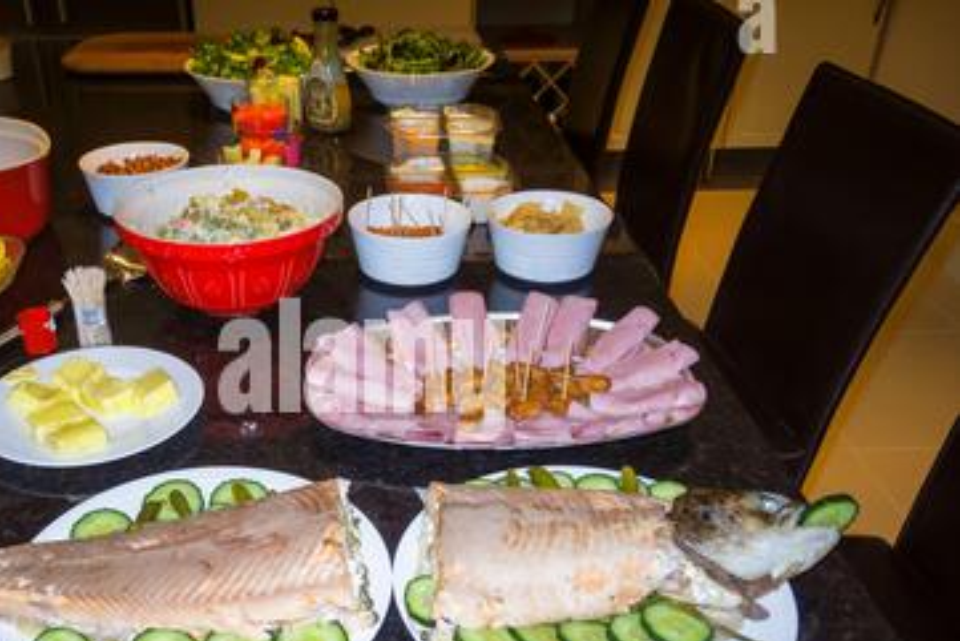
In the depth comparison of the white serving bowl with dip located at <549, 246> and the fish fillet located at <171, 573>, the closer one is the fish fillet.
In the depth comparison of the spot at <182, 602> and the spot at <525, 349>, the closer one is the spot at <182, 602>.
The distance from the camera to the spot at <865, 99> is 50.9in.
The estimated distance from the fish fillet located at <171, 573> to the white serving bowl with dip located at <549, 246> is 23.8in.
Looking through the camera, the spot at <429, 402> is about 45.4in away.
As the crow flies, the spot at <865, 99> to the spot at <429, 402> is 21.6in.
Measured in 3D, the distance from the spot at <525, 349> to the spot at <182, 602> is 17.0in.
